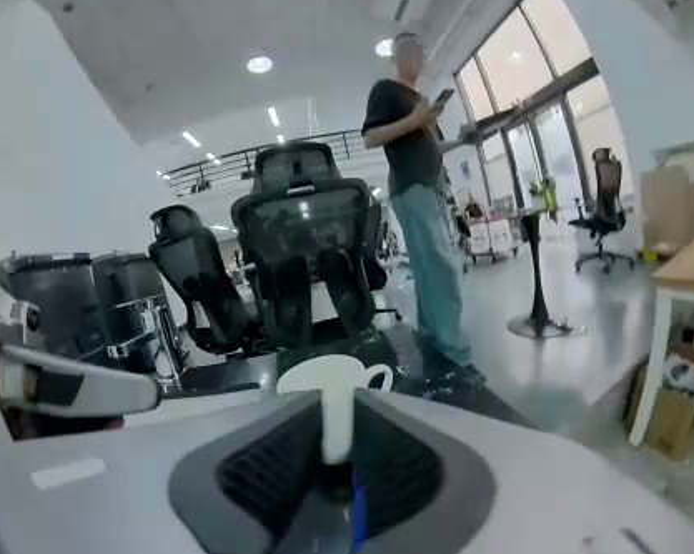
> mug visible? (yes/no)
yes
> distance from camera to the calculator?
The camera can't see the calculator from here.
